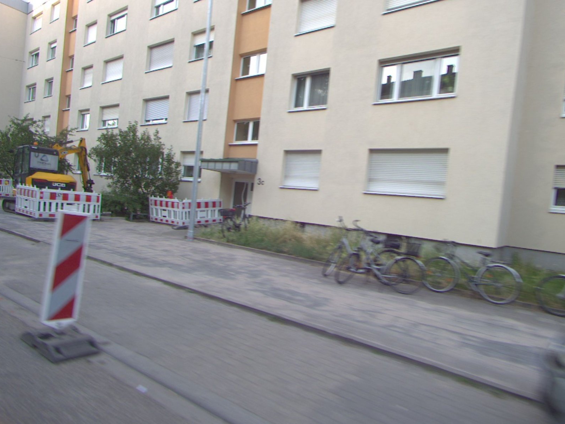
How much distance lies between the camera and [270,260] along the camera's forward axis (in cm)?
894

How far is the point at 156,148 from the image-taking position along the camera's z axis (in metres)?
16.6

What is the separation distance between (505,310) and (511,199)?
5.88m

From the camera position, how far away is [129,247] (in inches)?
353

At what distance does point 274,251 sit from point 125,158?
8750mm

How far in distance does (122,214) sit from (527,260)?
15260 mm

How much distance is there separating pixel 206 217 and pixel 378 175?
24.5 ft

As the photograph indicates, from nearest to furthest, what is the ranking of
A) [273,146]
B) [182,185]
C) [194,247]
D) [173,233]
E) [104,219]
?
[194,247], [173,233], [273,146], [104,219], [182,185]

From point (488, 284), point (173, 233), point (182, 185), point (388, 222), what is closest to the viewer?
point (488, 284)

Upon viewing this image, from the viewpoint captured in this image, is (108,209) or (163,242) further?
(108,209)

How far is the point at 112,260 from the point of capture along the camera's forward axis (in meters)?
7.28

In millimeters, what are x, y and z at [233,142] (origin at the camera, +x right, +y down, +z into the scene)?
(-2141, -2956, 15744)

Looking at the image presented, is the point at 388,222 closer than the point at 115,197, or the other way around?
the point at 388,222

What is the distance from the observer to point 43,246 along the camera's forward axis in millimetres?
8380

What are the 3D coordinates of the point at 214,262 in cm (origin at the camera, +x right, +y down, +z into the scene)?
(-153, 111, 799)

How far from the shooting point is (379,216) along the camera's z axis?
35.4 feet

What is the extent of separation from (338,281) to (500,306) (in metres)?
3.00

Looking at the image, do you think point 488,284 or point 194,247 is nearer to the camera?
point 488,284

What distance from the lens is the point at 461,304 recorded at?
6.14 meters

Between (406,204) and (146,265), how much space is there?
728cm

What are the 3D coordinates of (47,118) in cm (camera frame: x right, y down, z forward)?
(-1832, -697, 2855)

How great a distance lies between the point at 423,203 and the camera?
32.7 feet

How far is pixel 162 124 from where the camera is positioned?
18.3 m
